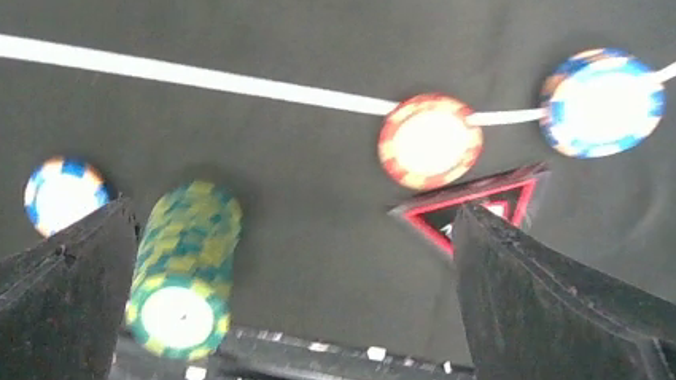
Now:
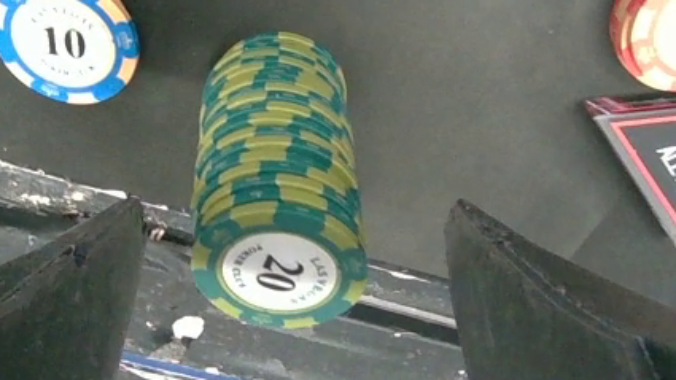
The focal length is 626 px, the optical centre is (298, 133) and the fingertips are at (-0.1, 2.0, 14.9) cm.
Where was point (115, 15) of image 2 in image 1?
[95, 181]
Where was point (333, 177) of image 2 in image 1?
[201, 257]
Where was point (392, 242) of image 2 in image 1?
[303, 319]
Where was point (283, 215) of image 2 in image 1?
[166, 281]
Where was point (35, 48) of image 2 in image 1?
[50, 209]
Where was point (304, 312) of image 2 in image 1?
[197, 345]
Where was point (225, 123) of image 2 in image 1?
[147, 238]
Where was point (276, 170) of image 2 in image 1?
[167, 257]
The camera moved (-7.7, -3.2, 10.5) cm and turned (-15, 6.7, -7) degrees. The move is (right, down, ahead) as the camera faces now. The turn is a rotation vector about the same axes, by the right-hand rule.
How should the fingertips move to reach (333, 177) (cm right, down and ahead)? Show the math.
In image 1: (201, 257)
Lens distortion: small
Without the rotation = (201, 257) rotated by (15, -6.7, 7) degrees = (121, 75)
Parallax in x = 121 - 333 = -212 px
Pixels from centre = 121 - 298 = -177 px
Depth = (focal length · move right - pixels from centre · move ahead) / parallax = (626 · (-7.7) - (-177) · 10.5) / (-212) = (-4820.2 - (-1858.5)) / (-212) = -2961.7 / (-212) = 14.0 cm
Right of the camera = (x - centre x) · depth / focal length = (333 - 298) · 14.0 / 626 = 0.8 cm
Down from the camera = (y - centre y) · depth / focal length = (177 - 133) · 14.0 / 626 = 1.0 cm
From the fingertips = (right, down, depth) - fingertips = (0.8, 1.0, 14.0) - (-0.1, 2.0, 14.9) = (0.9, -1.0, -0.9) cm
Between the fingers? maybe
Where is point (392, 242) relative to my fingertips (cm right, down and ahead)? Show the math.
In image 1: (303, 319)
Lens distortion: small
Without the rotation = (303, 319) rotated by (15, -6.7, 7) degrees = (218, 146)
Parallax in x = 218 - 392 = -174 px
Pixels from centre = 218 - 298 = -80 px
Depth = (focal length · move right - pixels from centre · move ahead) / parallax = (626 · (-7.7) - (-80) · 10.5) / (-174) = (-4820.2 - (-840)) / (-174) = -3980.2 / (-174) = 22.9 cm
Right of the camera = (x - centre x) · depth / focal length = (392 - 298) · 22.9 / 626 = 3.4 cm
Down from the camera = (y - centre y) · depth / focal length = (242 - 133) · 22.9 / 626 = 4.0 cm
From the fingertips = (right, down, depth) - fingertips = (3.4, 4.0, 22.9) - (-0.1, 2.0, 14.9) = (3.5, 2.0, 8.0) cm
Between the fingers? no
